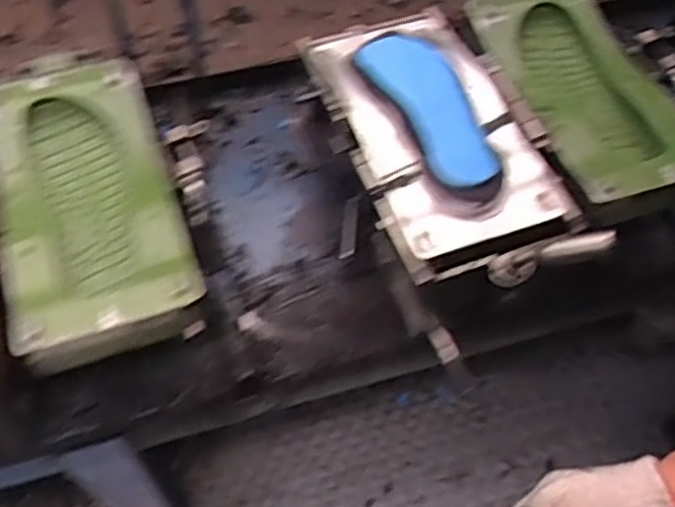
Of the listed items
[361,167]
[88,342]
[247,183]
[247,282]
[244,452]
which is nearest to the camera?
[88,342]

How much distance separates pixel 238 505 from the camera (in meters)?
1.401

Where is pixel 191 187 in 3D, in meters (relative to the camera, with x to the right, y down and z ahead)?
(-0.156, -0.070, 0.771)

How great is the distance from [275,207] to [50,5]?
2.123 feet

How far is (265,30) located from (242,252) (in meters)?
0.480

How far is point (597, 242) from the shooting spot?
67.7 cm

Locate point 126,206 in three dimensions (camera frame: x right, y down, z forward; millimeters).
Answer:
(-232, -51, 795)

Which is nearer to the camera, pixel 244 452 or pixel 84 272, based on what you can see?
pixel 84 272

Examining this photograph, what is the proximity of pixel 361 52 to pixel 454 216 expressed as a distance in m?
0.261

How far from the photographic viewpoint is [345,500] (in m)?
1.416

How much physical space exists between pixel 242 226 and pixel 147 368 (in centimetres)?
23.8

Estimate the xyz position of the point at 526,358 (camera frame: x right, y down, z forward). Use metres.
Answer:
(0.413, 0.229, 1.580)

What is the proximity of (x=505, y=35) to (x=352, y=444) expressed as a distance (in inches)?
35.08

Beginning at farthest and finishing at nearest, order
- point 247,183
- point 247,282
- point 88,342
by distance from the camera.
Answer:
point 247,183 > point 247,282 > point 88,342

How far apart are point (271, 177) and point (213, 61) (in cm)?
25.8

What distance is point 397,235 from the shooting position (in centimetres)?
76.4

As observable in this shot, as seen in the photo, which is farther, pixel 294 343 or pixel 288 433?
pixel 288 433

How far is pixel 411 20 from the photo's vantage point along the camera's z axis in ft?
3.138

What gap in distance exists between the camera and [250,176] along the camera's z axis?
1021 mm

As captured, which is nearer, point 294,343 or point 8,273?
point 8,273

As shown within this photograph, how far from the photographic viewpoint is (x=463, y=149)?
30.47 inches

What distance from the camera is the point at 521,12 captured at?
3.153 ft

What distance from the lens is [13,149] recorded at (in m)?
0.809
